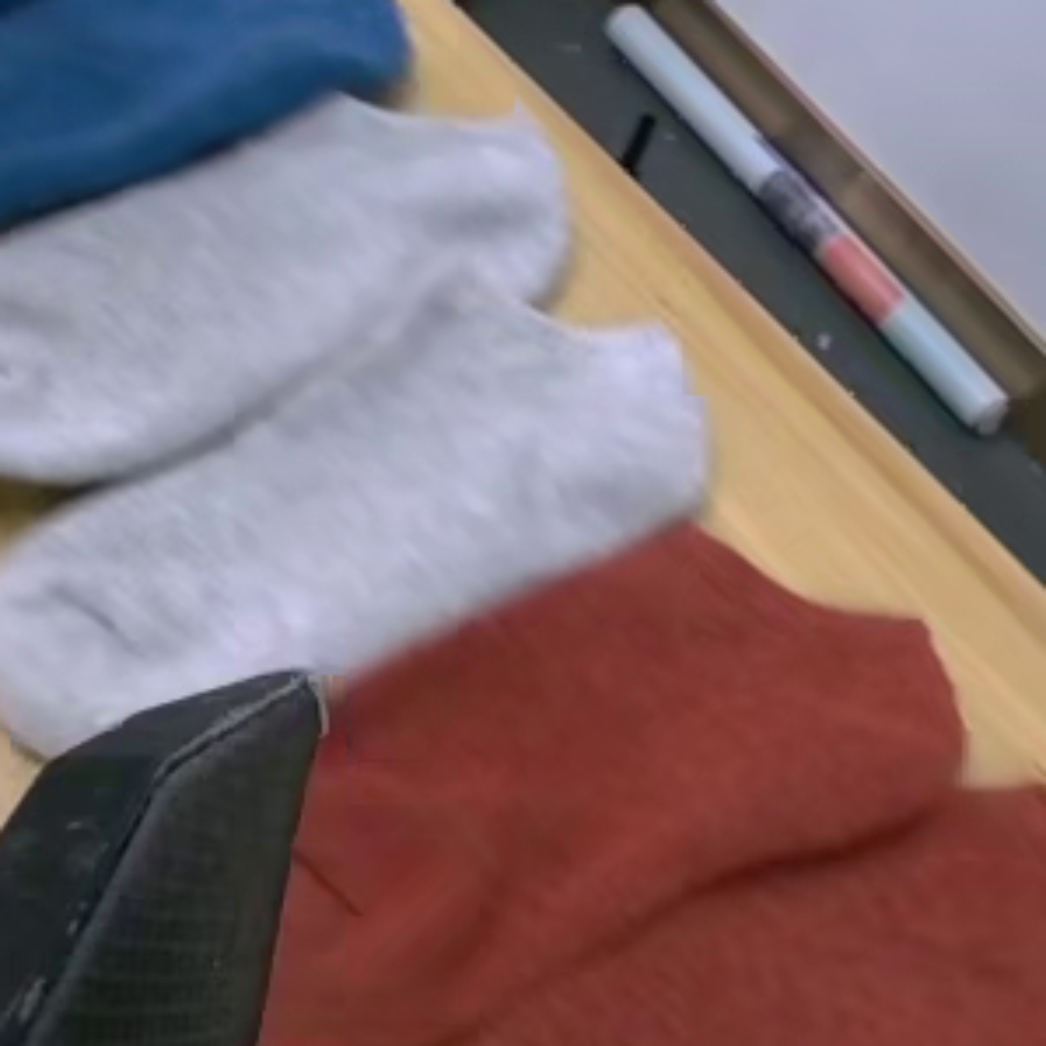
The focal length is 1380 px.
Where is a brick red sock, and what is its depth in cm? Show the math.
Location: (655, 729)
Edges: (484, 621), (631, 927)
Size in pixels = √((631 − 484)² + (927 − 621)²) = 339 px
True size ≈ 8.4 cm
Distance = focal length × true size / size in pixels = 1380 × 8.4 / 339 = 34.2 cm
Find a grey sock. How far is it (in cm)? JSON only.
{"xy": [89, 344], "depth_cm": 35.7}
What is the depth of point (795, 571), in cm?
38.7
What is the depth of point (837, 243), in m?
1.360
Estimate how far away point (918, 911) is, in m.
0.333
